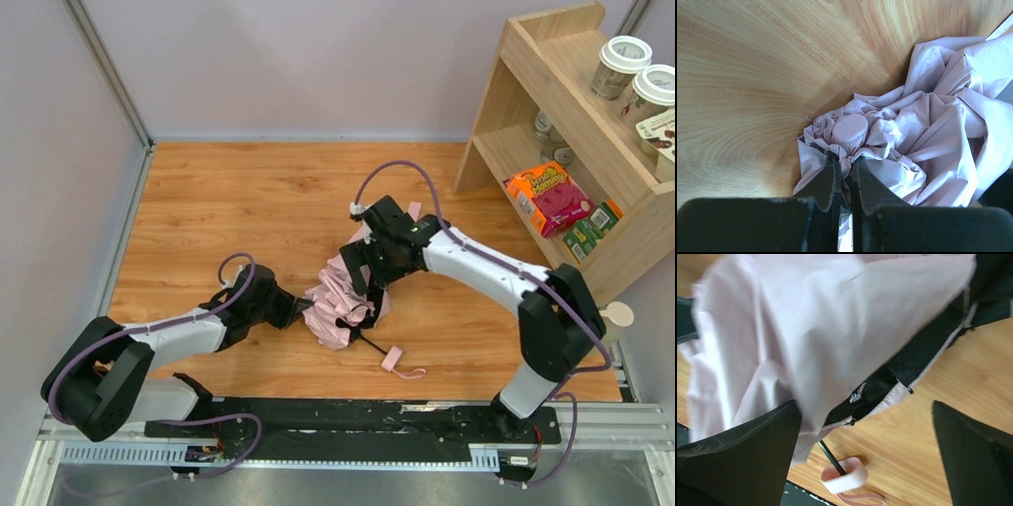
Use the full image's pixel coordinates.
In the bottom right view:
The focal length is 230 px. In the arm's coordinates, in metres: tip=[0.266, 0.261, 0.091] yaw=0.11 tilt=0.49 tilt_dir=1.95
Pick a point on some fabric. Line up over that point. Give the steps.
Fabric: pixel (804, 322)
Going straight down, the gripper lands at: (873, 366)
Gap right in the image ≈ -0.017 m
Gap up in the image ≈ 0.059 m
Image right, in the arm's axes = (cos(yaw), sin(yaw)) = (cos(0.11), sin(0.11)) = (0.994, 0.110)
Image up, in the arm's axes = (-sin(yaw), cos(yaw)) = (-0.110, 0.994)
Move = gap right × image right + gap up × image up = -0.017 × (0.994, 0.110) + 0.059 × (-0.110, 0.994) = (-0.023, 0.057) m
New position = tip + move = (0.266, 0.261) + (-0.023, 0.057) = (0.243, 0.318) m
Distance to move = √((-0.023)² + 0.057²) = 0.061 m
Lined up to begin with (within 0.02 m)? 0.061 ≥ 0.02, so no
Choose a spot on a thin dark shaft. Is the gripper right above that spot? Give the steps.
Thin dark shaft: pixel (830, 455)
Going straight down, the gripper lands at: (873, 366)
Gap right in the image ≈ -0.047 m
Gap up in the image ≈ -0.103 m
Image right, in the arm's axes = (cos(yaw), sin(yaw)) = (cos(0.11), sin(0.11)) = (0.994, 0.110)
Image up, in the arm's axes = (-sin(yaw), cos(yaw)) = (-0.110, 0.994)
Move = gap right × image right + gap up × image up = -0.047 × (0.994, 0.110) + (-0.103) × (-0.110, 0.994) = (-0.035, -0.108) m
New position = tip + move = (0.266, 0.261) + (-0.035, -0.108) = (0.231, 0.153) m
Distance to move = √((-0.035)² + (-0.108)²) = 0.114 m
Lined up (within 0.02 m)? 0.114 ≥ 0.02, so no
